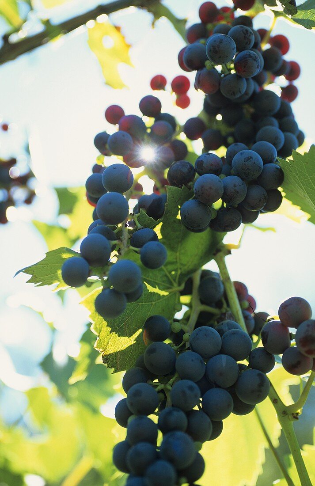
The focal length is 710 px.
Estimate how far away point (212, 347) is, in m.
0.28
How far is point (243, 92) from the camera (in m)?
0.32
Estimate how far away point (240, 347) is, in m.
0.28
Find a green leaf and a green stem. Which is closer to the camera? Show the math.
Green leaf: at (109, 52), depth: about 44.4 cm
Green stem: at (229, 290), depth: about 33.3 cm
Comparison: 33.3 < 44.4
Closer to the camera: green stem
